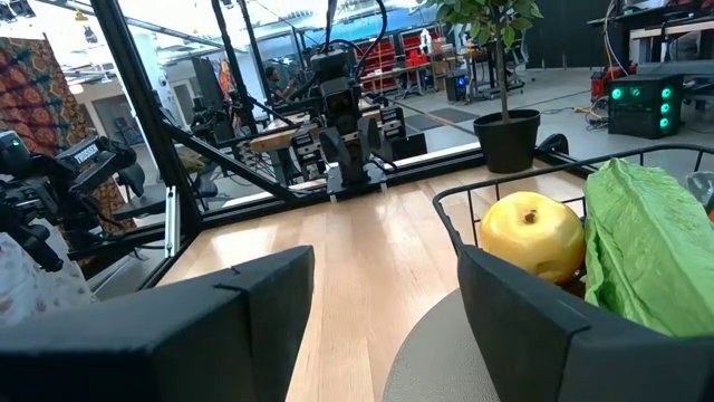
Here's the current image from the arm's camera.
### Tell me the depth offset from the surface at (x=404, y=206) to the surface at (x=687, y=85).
210.7 centimetres

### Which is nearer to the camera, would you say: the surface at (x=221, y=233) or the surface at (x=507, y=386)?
The surface at (x=507, y=386)

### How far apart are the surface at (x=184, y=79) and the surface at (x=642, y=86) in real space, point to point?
413.8 centimetres

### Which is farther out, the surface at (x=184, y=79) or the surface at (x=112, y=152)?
The surface at (x=184, y=79)

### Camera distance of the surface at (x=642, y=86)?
273.0 centimetres

